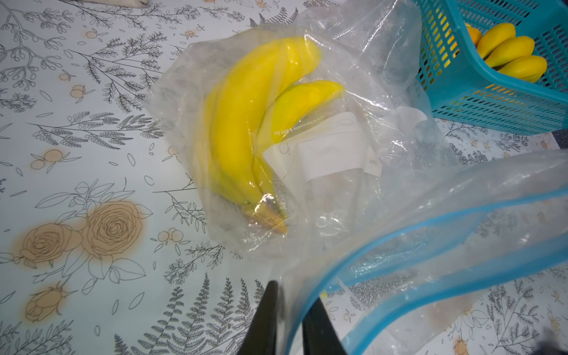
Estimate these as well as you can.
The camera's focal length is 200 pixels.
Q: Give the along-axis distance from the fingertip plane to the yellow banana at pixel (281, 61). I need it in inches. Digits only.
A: 5
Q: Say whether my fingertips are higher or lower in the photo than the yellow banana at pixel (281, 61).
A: lower
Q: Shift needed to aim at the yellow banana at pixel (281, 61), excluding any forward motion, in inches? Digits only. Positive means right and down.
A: +0, -4
